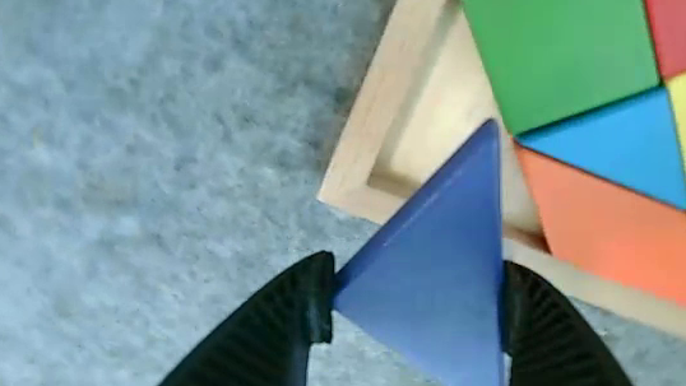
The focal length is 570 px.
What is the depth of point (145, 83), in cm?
13.7
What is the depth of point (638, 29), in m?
0.12
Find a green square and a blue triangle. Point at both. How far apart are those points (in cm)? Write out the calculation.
Green square: pixel (559, 24), depth ≈ 12.4 cm
Blue triangle: pixel (420, 288), depth ≈ 11.3 cm
Offset in the image plane ≈ 6.2 cm
Depth offset = 12.4 - 11.3 = 1.1 cm
Straight-line distance = √(offset in the image plane² + depth offset²) = √(6.2² + 1.1²) = 6.3 cm
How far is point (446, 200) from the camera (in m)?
0.10
